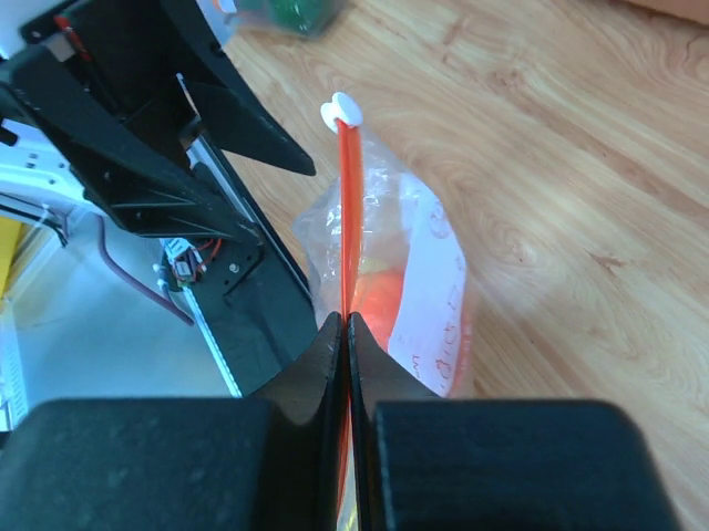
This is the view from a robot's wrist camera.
* **depth to the spot at pixel (540, 326):** 32 centimetres
* **sensor-to-spot at pixel (276, 185) distance:** 51 centimetres
* **depth at the spot at pixel (579, 259):** 32 centimetres
* **nearer to lens (the spot at pixel (599, 267) / the spot at pixel (452, 29)):** The spot at pixel (599, 267)
* **farther one between the spot at pixel (402, 84) and the spot at pixel (265, 70):** The spot at pixel (265, 70)
* **direct distance the spot at pixel (276, 185)–the spot at pixel (579, 259):** 33 centimetres
